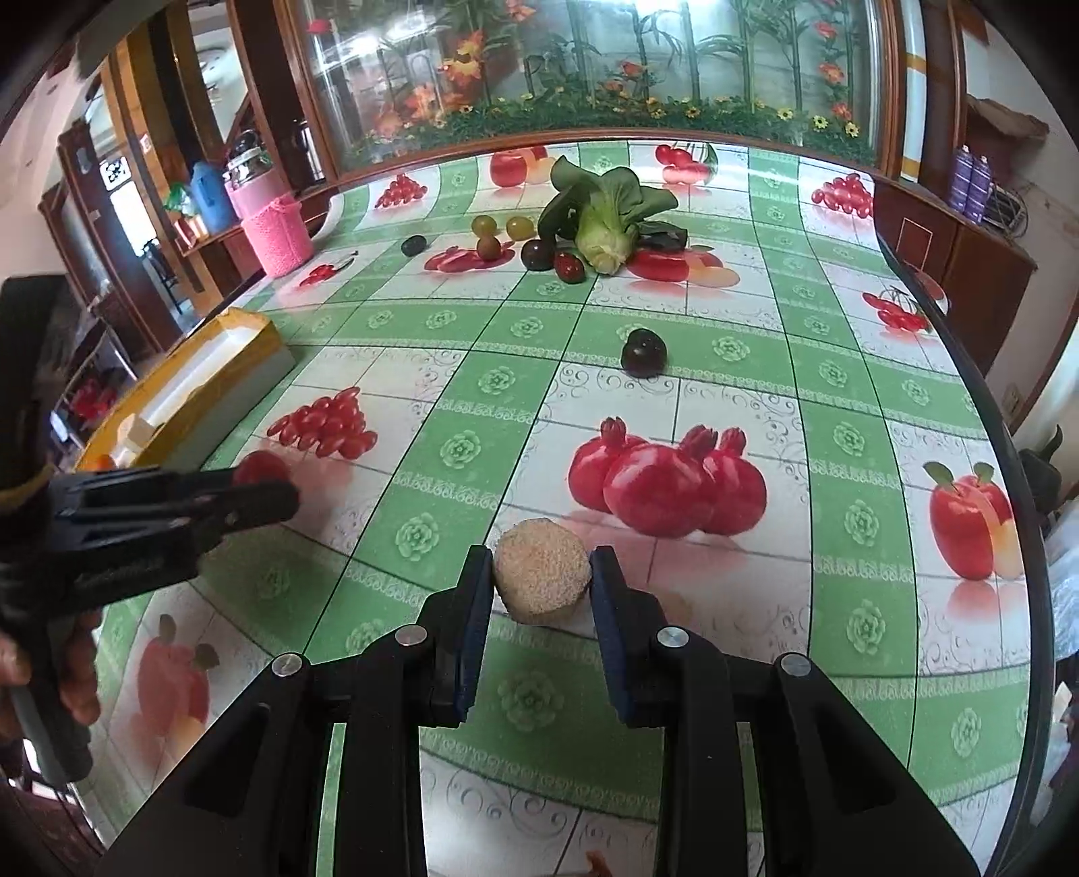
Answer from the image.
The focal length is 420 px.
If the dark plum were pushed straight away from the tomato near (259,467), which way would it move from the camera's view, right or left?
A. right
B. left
A
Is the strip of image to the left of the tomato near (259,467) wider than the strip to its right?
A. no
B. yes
A
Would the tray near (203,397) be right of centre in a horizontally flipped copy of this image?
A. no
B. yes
B
